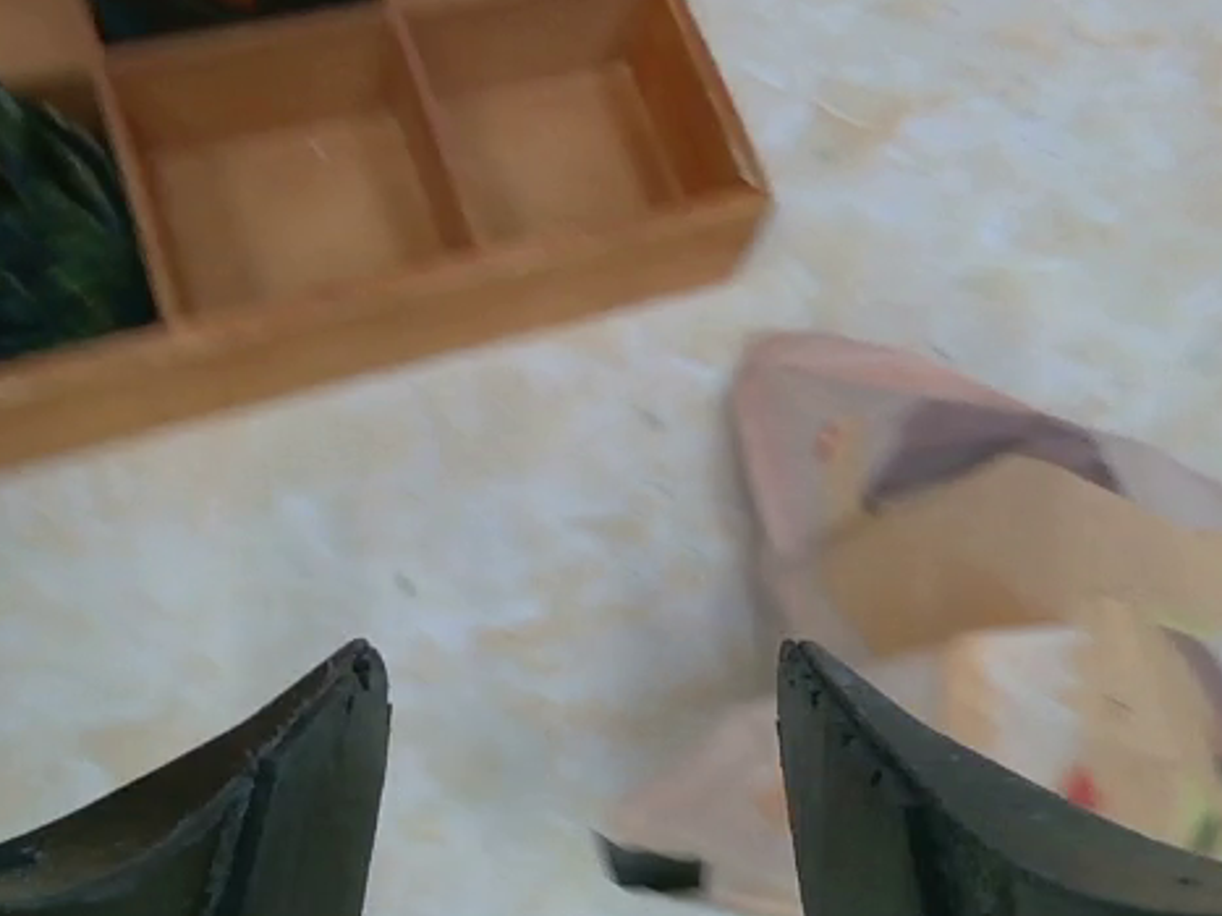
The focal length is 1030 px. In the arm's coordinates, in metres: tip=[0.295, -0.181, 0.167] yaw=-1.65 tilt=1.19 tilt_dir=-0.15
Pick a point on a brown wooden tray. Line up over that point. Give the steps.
Brown wooden tray: at (493, 150)
Where the gripper would land: (506, 768)
Error right in the picture ≈ -0.010 m
Error up in the picture ≈ 0.199 m
Picture right, in the arm's axes = (cos(yaw), sin(yaw)) = (cos(-1.65), sin(-1.65)) = (-0.079, -0.997)
Picture up, in the arm's axes = (-sin(yaw), cos(yaw)) = (0.997, -0.079)
Move = error right × picture right + error up × picture up = -0.010 × (-0.079, -0.997) + 0.199 × (0.997, -0.079) = (0.199, -0.006) m
Target = tip + move = (0.295, -0.181) + (0.199, -0.006) = (0.494, -0.187) m
Distance to move = √(0.199² + (-0.006)²) = 0.199 m
Lined up before moving (within 0.02 m)? 0.199 ≥ 0.02, so no
